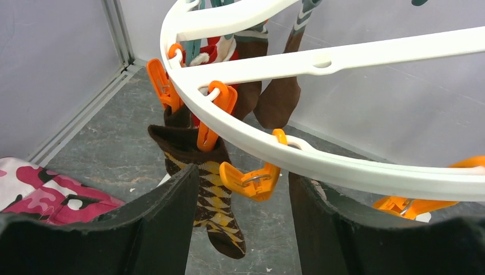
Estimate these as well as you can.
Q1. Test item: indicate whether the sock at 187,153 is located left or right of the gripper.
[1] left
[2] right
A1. 1

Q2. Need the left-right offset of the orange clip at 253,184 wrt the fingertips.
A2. 0.6cm to the right.

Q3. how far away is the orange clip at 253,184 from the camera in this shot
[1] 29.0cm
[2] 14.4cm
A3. 2

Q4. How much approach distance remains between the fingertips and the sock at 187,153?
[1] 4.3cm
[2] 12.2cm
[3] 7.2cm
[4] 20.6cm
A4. 1

